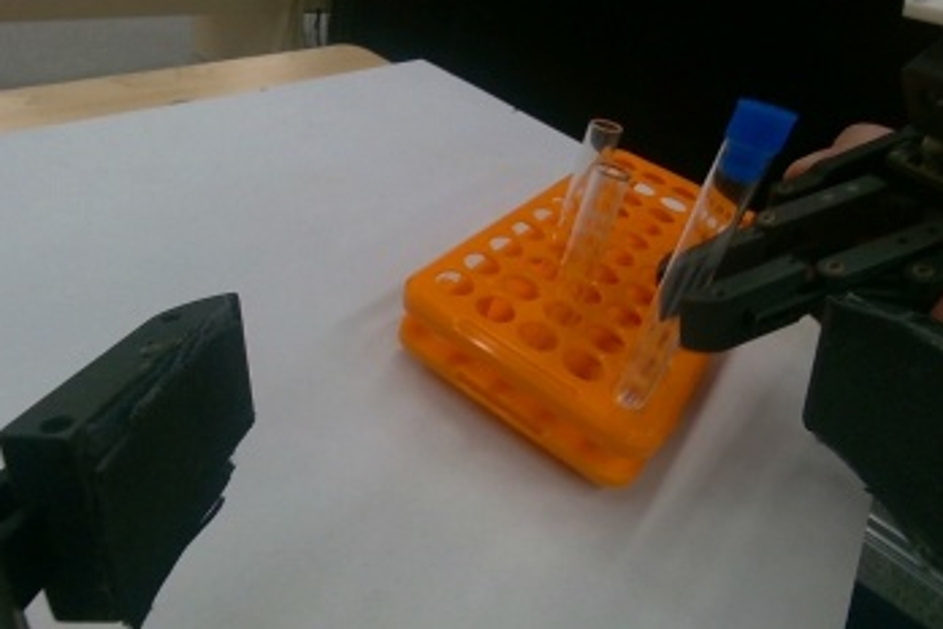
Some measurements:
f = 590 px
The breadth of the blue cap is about 15 mm.
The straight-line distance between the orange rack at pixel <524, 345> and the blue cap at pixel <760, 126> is 119 mm.
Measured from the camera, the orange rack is 243 mm away.
